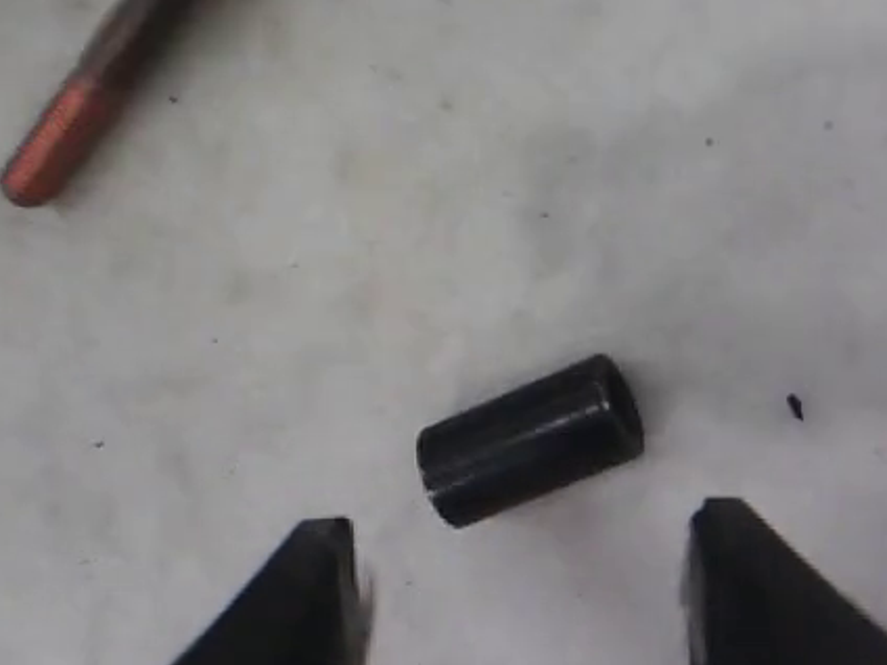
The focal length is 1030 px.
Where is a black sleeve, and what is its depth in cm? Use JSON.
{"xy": [532, 438], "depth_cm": 14.6}
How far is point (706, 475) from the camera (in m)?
0.15
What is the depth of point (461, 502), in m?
0.15
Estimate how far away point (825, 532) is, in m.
0.15
